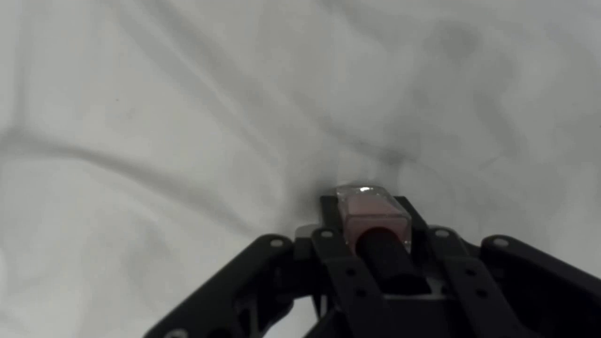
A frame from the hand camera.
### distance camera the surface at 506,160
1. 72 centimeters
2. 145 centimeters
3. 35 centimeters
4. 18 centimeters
4.

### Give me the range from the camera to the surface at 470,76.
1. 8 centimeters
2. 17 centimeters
2.

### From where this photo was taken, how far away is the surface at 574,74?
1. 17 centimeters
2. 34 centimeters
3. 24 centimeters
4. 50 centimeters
1.

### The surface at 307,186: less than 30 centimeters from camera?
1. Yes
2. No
1.

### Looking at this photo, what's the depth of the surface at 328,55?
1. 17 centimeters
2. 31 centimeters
1.

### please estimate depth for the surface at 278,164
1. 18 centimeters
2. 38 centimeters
1.

